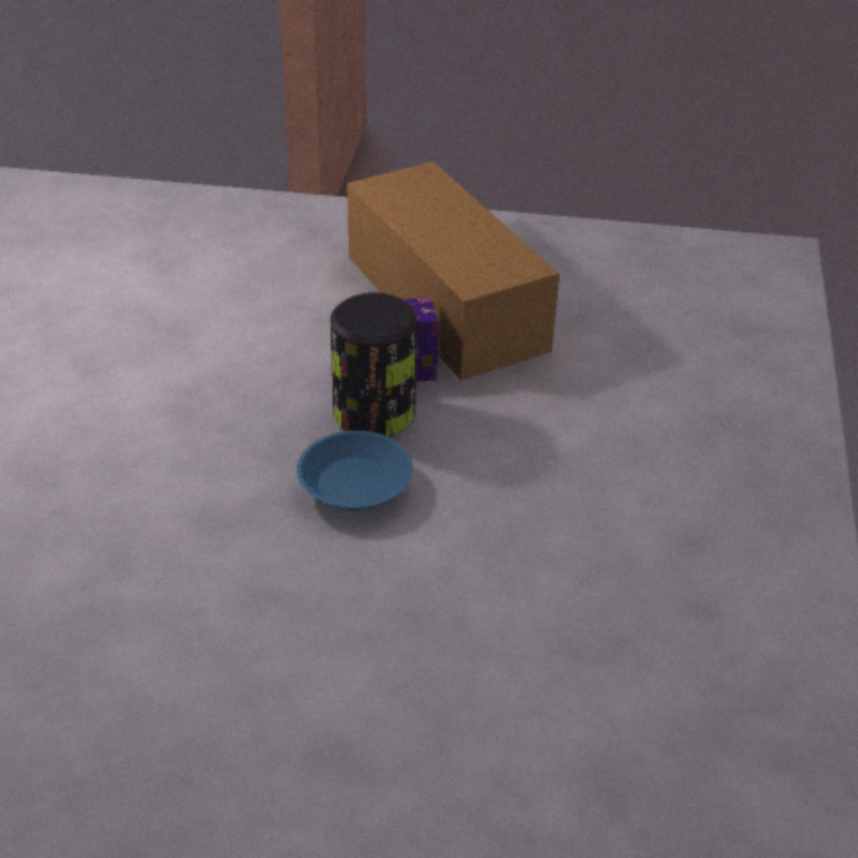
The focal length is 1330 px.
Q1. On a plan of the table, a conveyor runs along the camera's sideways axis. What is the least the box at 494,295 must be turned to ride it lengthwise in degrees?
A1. 62 deg

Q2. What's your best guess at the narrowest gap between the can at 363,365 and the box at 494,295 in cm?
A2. 5.7 cm

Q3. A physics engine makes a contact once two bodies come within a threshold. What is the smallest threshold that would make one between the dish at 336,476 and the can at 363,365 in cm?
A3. 1.2 cm

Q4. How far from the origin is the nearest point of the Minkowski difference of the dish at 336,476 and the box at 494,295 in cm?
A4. 12.6 cm

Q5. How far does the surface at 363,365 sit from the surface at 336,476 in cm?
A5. 9.6 cm

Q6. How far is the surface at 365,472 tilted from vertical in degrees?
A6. 90 deg

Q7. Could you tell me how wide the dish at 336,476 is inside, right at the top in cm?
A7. 8.9 cm

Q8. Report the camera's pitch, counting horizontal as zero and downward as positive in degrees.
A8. 40 deg

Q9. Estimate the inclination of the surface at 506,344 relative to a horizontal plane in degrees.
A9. 90 deg

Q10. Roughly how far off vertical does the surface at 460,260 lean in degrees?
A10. 90 deg

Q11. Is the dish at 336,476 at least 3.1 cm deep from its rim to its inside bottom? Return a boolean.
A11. false

